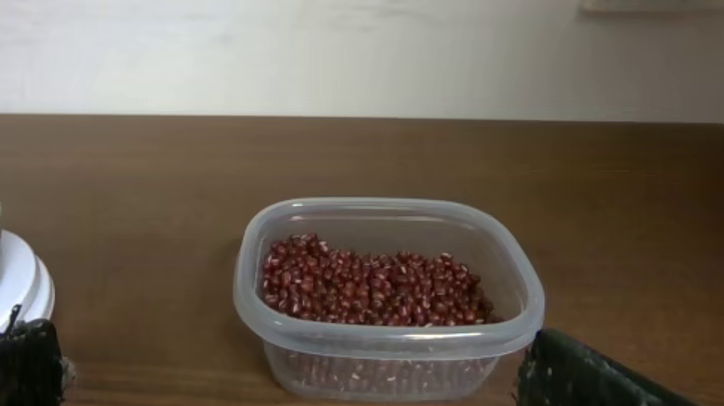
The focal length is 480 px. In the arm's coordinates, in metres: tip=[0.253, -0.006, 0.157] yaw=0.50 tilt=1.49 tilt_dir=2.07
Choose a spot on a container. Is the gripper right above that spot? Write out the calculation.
Container: at (359, 363)
Spot straight below the gripper: below the image
Offset right in the image: about 0.030 m
Offset up in the image: about 0.098 m
Image right, in the arm's axes = (cos(yaw), sin(yaw)) = (cos(0.50), sin(0.50)) = (0.878, 0.479)
Image up, in the arm's axes = (-sin(yaw), cos(yaw)) = (-0.479, 0.878)
Move = offset right * image right + offset up * image up = 0.030 * (0.878, 0.479) + 0.098 * (-0.479, 0.878) = (-0.021, 0.100) m
New position = tip + move = (0.253, -0.006) + (-0.021, 0.100) = (0.232, 0.094) m
Length of the move = sqrt((-0.021)^2 + 0.100^2) = 0.102 m
Lined up (within 0.02 m)? 0.102 >= 0.02, so no
